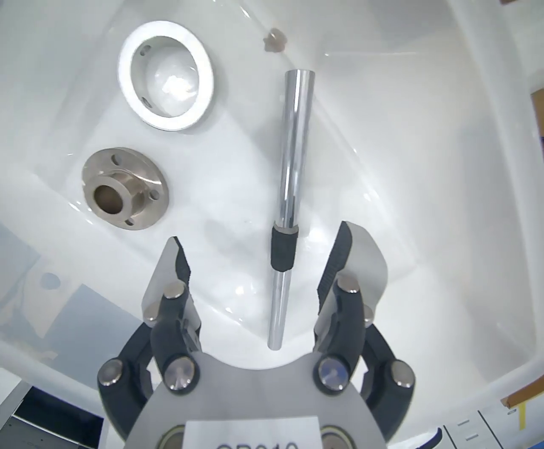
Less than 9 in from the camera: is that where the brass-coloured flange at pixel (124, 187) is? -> yes
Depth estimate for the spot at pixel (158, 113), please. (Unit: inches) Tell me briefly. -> 5 in, roughly.
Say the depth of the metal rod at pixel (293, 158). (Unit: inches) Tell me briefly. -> 5 in or so.
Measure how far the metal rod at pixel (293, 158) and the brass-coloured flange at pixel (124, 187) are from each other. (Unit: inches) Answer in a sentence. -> The distance is about 4 in.
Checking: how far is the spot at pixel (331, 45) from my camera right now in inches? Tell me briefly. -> About 4 in.
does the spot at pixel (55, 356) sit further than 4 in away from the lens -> yes
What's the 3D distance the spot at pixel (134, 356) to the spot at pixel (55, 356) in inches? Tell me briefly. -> About 12 in, straight-line.
